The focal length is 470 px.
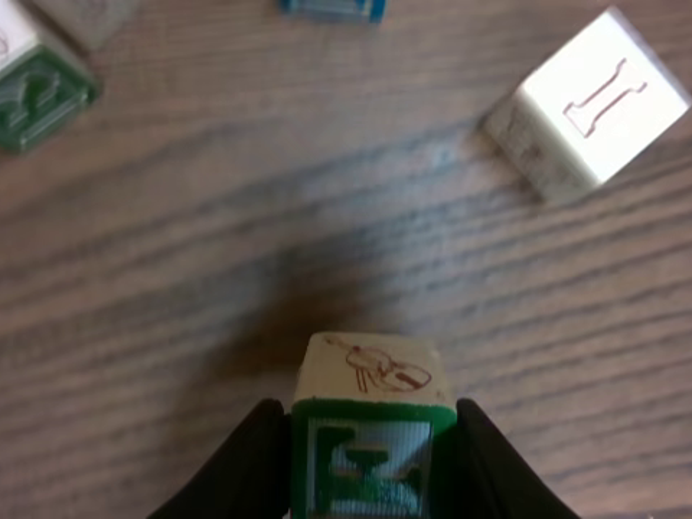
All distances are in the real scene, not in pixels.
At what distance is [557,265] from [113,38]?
145 mm

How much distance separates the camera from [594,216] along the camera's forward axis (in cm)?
13.6

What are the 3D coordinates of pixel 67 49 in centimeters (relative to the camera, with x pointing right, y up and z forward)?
(-7.1, 5.4, 12.0)

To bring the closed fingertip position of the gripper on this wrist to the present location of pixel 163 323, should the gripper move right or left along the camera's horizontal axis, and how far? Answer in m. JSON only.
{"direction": "left", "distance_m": 0.052}

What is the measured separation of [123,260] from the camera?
0.134m

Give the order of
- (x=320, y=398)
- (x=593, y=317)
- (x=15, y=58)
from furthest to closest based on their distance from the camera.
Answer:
(x=593, y=317) → (x=15, y=58) → (x=320, y=398)

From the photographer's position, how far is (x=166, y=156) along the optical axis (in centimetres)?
13.5

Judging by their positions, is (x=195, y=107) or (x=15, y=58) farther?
(x=195, y=107)

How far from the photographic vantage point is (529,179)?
13.2 centimetres

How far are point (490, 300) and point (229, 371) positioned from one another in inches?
3.04

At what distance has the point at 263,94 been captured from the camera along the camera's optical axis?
0.445 ft

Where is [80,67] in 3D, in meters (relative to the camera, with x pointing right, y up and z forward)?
(-0.070, 0.051, 0.124)

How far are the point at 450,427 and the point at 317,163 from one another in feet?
0.276

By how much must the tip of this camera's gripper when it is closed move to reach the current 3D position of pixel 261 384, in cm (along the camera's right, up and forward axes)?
(-2.5, -0.2, 3.8)

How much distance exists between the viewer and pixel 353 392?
0.259ft

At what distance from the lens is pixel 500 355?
134 mm

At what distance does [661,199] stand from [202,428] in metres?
0.149

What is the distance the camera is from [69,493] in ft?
0.432

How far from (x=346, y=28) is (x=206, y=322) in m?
0.094

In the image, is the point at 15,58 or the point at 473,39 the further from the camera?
the point at 473,39

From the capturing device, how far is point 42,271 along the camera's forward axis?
5.25 inches

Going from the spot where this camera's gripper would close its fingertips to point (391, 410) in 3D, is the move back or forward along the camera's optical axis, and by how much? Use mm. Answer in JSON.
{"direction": "back", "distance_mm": 19}

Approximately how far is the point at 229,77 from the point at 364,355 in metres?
0.090

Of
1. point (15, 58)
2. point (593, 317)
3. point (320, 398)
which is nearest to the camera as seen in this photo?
point (320, 398)

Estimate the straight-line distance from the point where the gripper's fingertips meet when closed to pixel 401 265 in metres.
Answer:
0.053

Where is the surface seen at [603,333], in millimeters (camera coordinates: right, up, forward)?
(75, -22, 135)
